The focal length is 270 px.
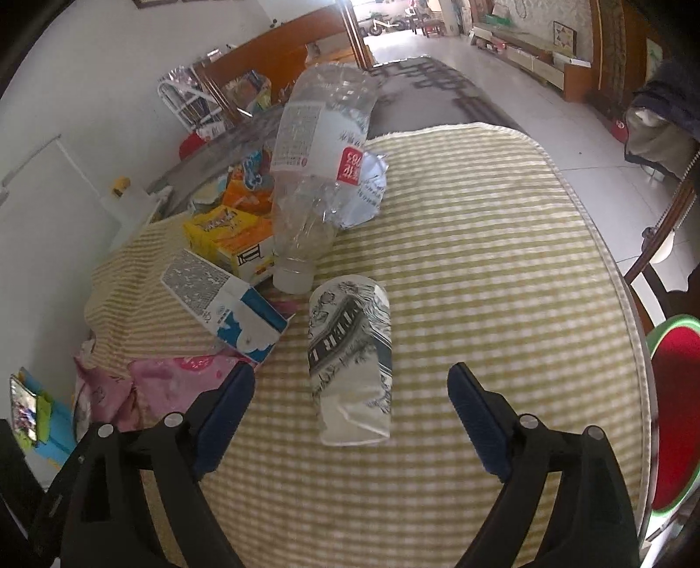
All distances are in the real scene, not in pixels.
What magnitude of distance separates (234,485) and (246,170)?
0.998 feet

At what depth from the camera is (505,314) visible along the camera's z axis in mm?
157

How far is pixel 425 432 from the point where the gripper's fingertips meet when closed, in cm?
6.7

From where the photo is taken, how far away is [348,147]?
0.154 m

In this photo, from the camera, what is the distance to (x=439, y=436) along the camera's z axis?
5.50 inches

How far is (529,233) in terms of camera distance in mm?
172

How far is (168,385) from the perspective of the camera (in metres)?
0.154

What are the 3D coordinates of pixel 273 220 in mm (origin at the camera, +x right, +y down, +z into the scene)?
(-58, -55, 191)

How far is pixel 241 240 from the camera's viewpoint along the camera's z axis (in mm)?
205

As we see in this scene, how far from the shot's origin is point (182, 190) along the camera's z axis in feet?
1.533

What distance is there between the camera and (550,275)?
154 mm

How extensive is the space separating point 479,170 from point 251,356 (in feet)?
0.823

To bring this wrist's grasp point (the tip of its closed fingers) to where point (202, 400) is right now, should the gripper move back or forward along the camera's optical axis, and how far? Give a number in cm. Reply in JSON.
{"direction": "back", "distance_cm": 4.9}

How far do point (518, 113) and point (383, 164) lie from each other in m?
1.982

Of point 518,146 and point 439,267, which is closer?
point 439,267

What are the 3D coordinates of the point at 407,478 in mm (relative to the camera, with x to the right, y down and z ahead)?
(34, 112, 134)

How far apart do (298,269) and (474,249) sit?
0.134 m

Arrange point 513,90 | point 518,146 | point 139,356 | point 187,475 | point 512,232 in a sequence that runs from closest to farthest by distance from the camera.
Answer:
point 187,475
point 512,232
point 518,146
point 139,356
point 513,90

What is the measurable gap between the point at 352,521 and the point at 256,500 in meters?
0.078

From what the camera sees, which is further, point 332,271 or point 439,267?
point 332,271

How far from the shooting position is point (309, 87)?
0.141 m

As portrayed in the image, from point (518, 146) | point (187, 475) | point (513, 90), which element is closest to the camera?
point (187, 475)

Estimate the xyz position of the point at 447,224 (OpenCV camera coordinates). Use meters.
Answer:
(0.078, -0.056, 0.201)

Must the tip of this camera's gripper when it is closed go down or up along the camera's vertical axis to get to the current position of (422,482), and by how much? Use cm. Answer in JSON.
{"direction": "down", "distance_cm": 7.7}

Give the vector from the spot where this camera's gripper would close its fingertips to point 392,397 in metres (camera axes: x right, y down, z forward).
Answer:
(0.025, 0.029, 0.032)

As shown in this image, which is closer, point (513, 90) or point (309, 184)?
point (309, 184)

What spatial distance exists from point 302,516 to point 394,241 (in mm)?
222
